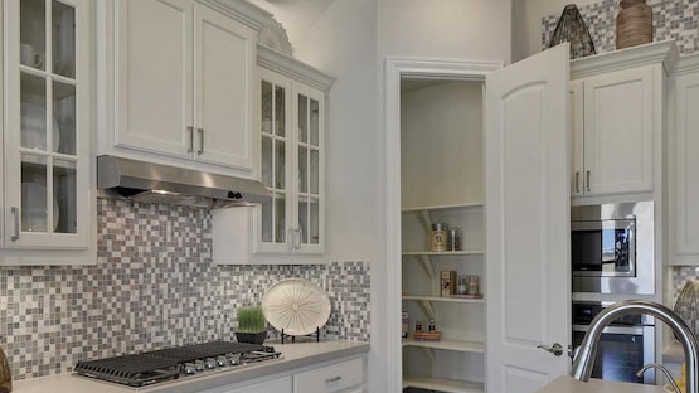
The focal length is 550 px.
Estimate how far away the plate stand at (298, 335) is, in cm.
324.6
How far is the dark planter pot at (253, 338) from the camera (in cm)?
290.0
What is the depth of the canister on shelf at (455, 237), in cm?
393.0
